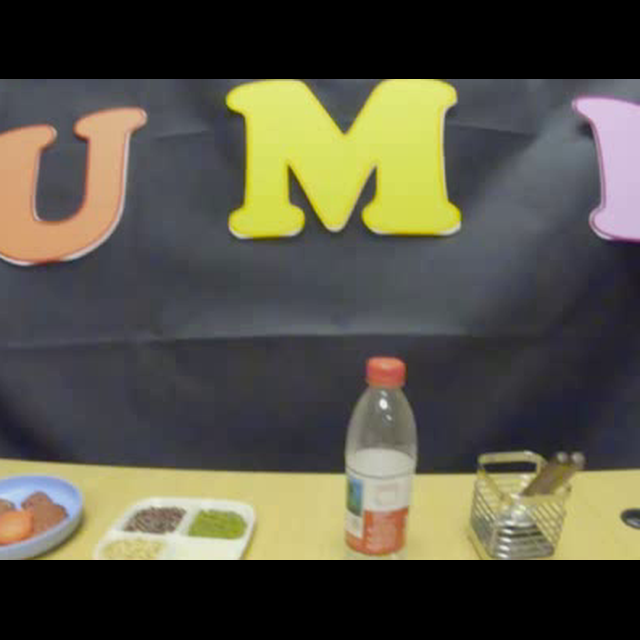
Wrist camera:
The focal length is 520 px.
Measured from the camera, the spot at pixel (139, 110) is 0.780 meters away.
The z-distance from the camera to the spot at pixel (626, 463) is 0.781 meters.
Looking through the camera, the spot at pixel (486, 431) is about 0.801 meters away.
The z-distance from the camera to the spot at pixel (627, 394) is 0.776 meters.
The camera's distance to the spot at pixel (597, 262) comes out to 0.763 meters.
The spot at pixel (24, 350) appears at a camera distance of 0.789 meters.
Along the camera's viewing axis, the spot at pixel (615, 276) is 0.763 meters out.
